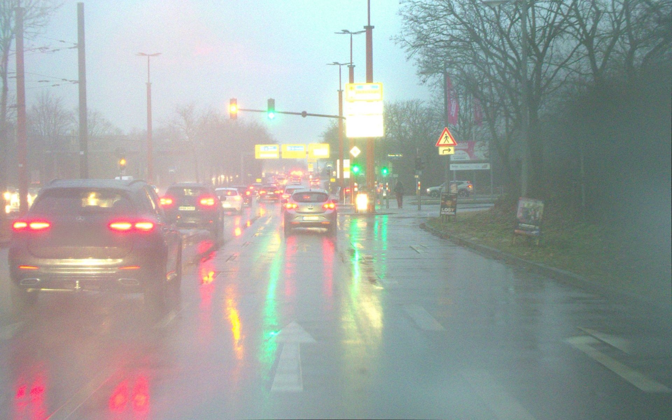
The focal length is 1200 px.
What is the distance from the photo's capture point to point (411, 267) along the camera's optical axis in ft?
214

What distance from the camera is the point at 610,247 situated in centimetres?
2642

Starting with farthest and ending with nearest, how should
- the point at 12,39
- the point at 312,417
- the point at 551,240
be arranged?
the point at 312,417
the point at 12,39
the point at 551,240

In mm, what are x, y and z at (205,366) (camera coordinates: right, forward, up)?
(-1458, 13701, -1820)

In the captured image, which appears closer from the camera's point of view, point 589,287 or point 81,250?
point 81,250

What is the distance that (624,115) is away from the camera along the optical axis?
42.0 meters

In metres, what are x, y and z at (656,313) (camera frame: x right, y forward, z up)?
(4.15, 15.45, -1.37)

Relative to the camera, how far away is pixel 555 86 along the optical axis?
45.9m

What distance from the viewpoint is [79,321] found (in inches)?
534

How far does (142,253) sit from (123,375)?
4.54ft

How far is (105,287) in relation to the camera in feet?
44.8

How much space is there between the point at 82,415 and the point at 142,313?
1.33m

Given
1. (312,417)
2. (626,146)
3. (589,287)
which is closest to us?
(589,287)

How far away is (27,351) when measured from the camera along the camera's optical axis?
44.3 feet

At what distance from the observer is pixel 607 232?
30.6 meters

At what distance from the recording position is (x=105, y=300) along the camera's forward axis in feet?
44.7

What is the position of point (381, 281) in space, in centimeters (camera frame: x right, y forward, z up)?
(259, 6531, -412)

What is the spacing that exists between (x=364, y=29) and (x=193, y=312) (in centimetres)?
5216

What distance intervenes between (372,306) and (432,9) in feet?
53.3

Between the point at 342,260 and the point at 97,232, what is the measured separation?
51837 millimetres

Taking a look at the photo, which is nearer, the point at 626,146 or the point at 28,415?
the point at 28,415

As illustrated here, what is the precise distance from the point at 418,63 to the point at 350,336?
1515cm

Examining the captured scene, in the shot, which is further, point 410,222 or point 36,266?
point 410,222
